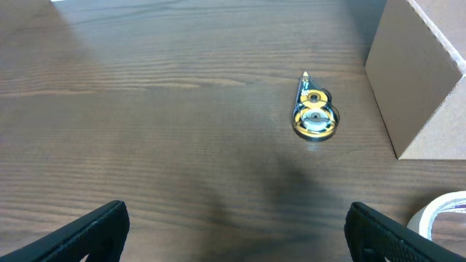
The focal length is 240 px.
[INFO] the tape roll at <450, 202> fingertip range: 17 cm.
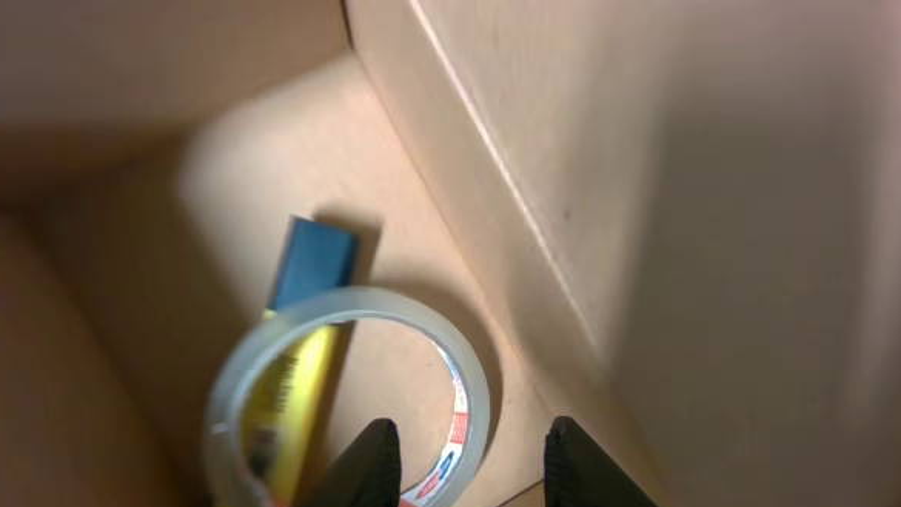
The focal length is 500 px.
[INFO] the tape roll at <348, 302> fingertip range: 9 cm.
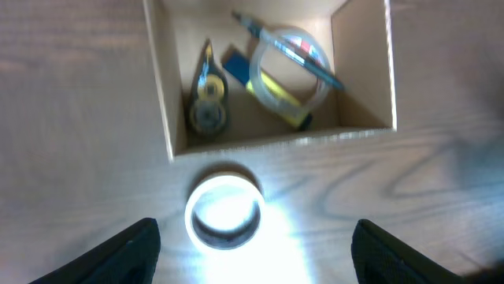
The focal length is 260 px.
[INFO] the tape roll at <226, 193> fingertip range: 21 cm.
